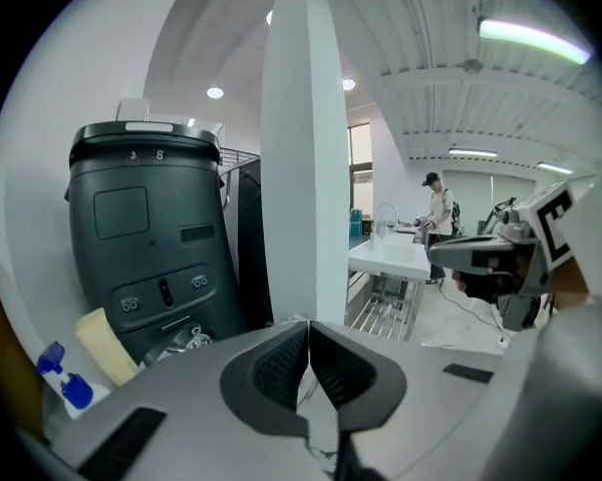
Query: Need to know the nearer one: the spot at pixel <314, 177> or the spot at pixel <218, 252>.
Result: the spot at pixel <314, 177>
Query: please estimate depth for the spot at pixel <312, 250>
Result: 40.1 centimeters
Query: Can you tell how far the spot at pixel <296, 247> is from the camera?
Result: 44.1 centimeters
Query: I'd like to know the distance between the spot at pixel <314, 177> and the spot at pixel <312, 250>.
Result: 18.6 centimeters
